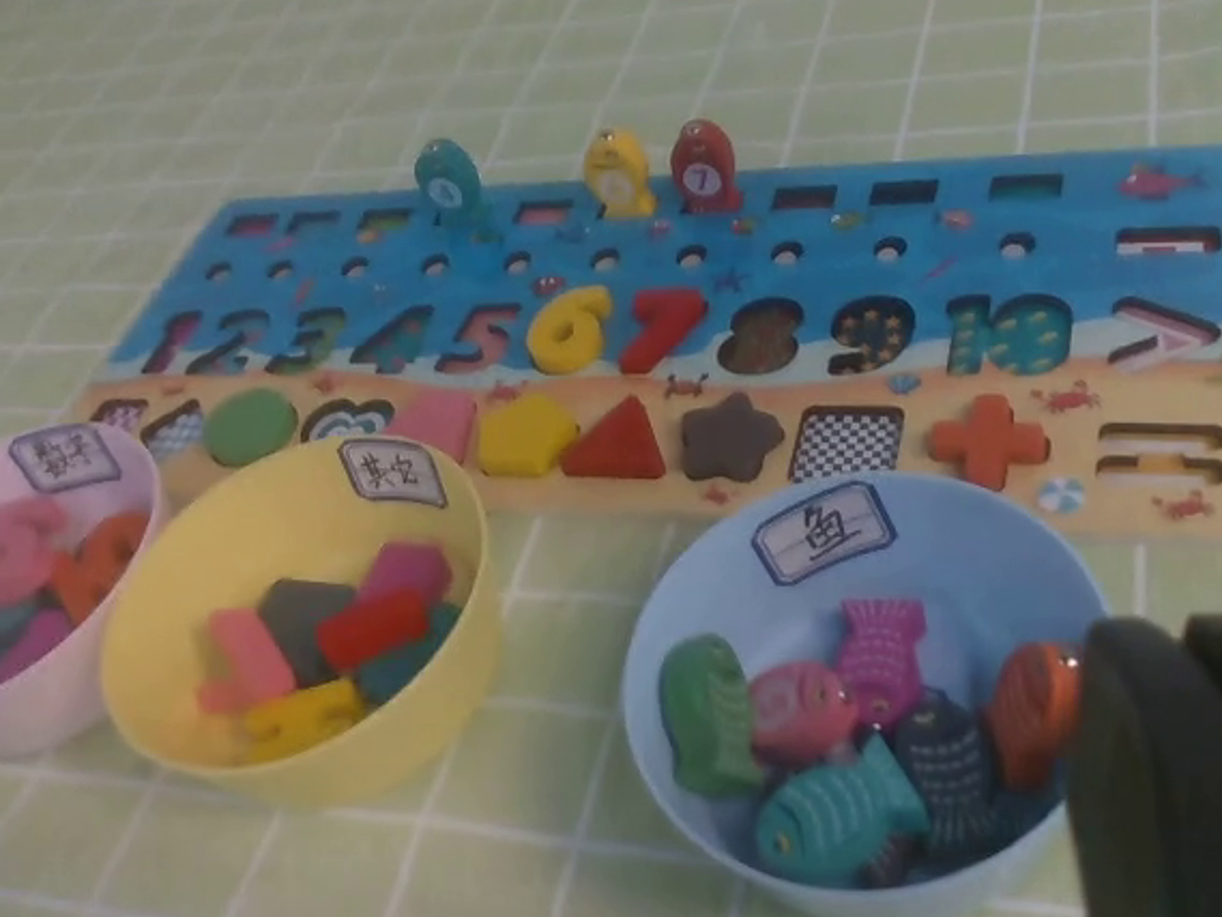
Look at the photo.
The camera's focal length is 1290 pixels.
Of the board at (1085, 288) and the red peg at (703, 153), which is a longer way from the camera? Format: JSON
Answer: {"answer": "red peg"}
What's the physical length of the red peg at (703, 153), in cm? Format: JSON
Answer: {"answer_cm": 3.7}
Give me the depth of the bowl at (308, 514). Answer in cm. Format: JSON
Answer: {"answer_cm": 43.8}
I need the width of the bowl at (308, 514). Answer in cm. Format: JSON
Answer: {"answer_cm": 11.8}
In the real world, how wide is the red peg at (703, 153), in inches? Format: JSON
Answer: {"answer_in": 1.0}
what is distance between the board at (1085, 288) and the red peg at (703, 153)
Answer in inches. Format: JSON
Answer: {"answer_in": 6.2}
